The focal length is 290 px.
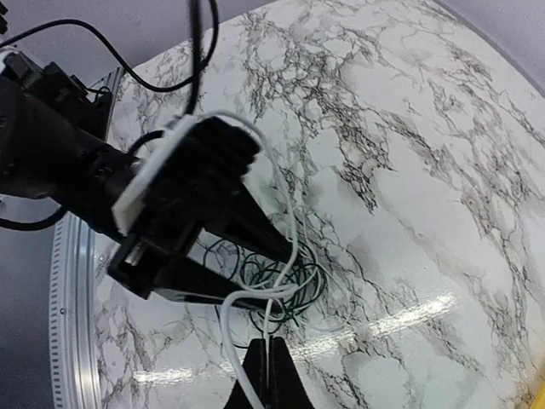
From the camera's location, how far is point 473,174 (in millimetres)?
266

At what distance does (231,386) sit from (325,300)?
129mm

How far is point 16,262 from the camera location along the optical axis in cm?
47.1

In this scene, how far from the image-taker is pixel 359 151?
0.324m

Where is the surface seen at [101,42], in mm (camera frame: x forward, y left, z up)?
(603, 424, 414)

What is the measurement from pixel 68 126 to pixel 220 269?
0.219 metres

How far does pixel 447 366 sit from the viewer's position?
0.652 ft

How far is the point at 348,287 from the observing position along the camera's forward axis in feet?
0.865

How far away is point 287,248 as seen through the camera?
0.201 m

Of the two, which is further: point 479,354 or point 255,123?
point 255,123

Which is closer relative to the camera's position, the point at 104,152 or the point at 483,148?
the point at 104,152

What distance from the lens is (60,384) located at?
0.309 metres

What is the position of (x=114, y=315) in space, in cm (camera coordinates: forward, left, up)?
(33.0, 19.7, -14.8)

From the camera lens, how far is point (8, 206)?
1.935ft

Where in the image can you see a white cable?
(223, 316)

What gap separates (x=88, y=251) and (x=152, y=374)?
22.1 cm

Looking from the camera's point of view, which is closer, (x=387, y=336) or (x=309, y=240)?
(x=387, y=336)

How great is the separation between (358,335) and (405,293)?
0.059 m
